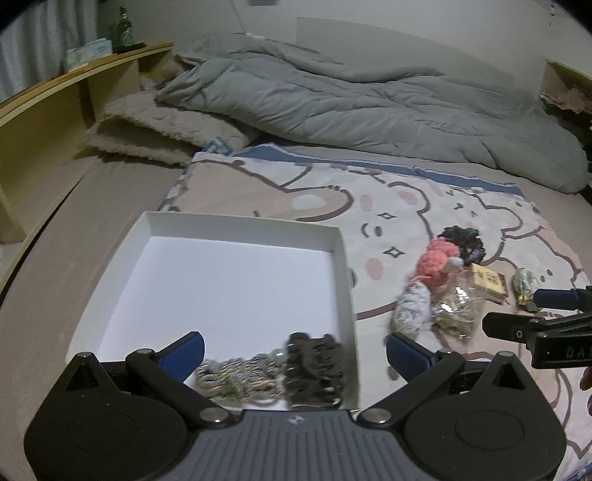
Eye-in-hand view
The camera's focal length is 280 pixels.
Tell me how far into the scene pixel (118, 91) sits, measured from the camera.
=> 715 millimeters
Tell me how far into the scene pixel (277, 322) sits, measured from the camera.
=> 342 millimeters
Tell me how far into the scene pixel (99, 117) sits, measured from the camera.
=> 770 millimeters
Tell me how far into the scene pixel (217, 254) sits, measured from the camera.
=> 409 millimeters
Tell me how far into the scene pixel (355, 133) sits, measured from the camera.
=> 699 millimeters
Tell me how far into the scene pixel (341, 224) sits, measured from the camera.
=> 483 millimeters
